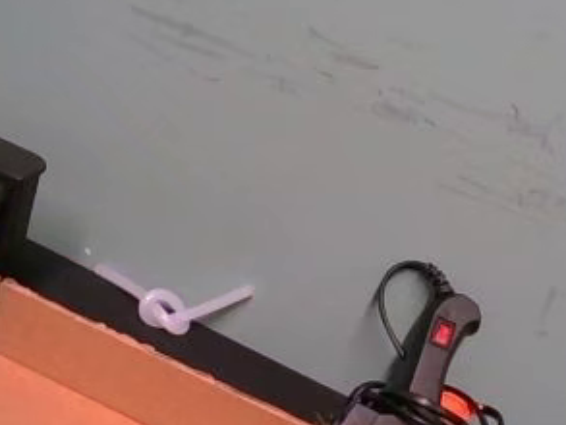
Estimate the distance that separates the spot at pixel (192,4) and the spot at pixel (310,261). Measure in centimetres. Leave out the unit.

15.1

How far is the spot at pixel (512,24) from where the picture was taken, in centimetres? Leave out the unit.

36.4

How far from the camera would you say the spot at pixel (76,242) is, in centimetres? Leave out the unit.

48.2

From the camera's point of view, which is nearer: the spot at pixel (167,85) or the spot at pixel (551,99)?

spot at pixel (551,99)

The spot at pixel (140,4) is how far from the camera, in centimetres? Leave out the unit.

42.6

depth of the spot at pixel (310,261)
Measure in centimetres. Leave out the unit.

43.1

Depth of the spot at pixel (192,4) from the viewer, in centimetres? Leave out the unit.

41.6

